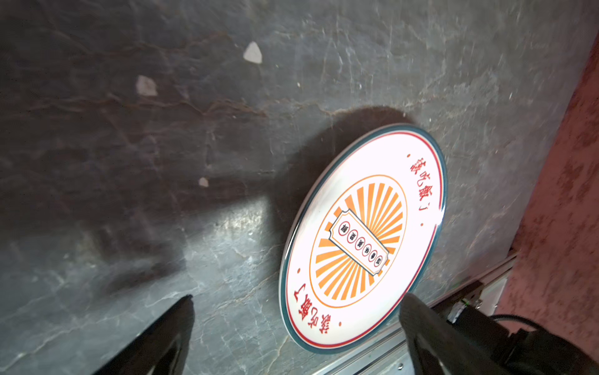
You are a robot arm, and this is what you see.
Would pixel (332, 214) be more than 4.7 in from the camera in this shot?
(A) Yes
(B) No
A
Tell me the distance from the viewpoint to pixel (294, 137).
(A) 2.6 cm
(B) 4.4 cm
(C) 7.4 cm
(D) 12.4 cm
D
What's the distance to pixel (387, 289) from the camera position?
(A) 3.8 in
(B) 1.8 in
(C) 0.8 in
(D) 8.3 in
D
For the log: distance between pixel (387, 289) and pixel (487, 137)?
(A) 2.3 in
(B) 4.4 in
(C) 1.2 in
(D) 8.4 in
D
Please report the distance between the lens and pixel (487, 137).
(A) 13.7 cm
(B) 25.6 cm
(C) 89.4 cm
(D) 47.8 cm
B
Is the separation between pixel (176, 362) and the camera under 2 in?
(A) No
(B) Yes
A
